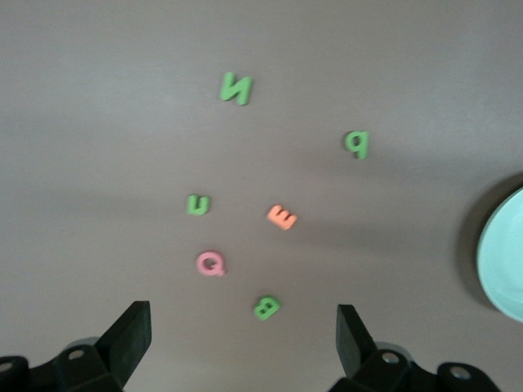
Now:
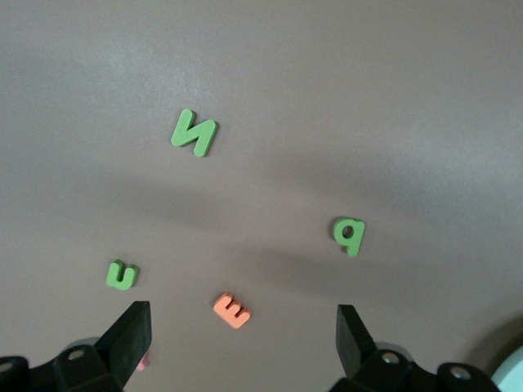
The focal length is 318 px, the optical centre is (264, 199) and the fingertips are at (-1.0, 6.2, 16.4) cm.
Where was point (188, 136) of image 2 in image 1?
[232, 91]
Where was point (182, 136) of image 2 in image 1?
[227, 92]
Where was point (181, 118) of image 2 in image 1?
[225, 79]
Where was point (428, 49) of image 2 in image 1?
out of view
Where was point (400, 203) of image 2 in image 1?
[390, 112]
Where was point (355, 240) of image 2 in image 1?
[362, 146]
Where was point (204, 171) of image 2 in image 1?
[247, 115]
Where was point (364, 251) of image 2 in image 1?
[371, 153]
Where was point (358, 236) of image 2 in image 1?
[364, 142]
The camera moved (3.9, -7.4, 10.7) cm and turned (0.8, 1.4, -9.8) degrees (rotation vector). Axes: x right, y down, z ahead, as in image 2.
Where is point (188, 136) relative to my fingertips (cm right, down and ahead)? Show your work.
In image 1: (232, 91)
Lens distortion: small
With the camera's turn undone = (232, 91) rotated by (-0.8, -1.4, 9.8) degrees = (243, 91)
Disparity in x = 243 - 188 = 55 px
Pixels from centre = 243 - 264 = -21 px
Depth = (focal length * move right - pixels from centre * move ahead) / disparity = (318 * 3.9 - (-21) * 10.7) / 55 = (1240.2 - (-224.7)) / 55 = 1464.9 / 55 = 26.6 cm
Right of the camera = (x - centre x) * depth / focal length = (188 - 264) * 26.6 / 318 = -6.4 cm
Down from the camera = (y - centre y) * depth / focal length = (136 - 199) * 26.6 / 318 = -5.3 cm
Offset = (right, down, depth) - fingertips = (-6.4, -5.3, 26.6) - (-1.0, 6.2, 16.4) = (-5.4, -11.5, 10.2) cm
If I closed now, would that point be between the fingertips? no
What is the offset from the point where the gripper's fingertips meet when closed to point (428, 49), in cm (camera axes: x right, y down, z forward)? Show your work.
In image 1: out of view, so can't triangulate
Depth by eye ~ 24.5 cm
Right of the camera ~ 12.8 cm
Down from the camera ~ -11.7 cm
Offset = (right, down, depth) - fingertips = (12.8, -11.7, 24.5) - (-1.0, 6.2, 16.4) = (13.8, -17.9, 8.1) cm
If I closed now, would that point be between the fingertips? no
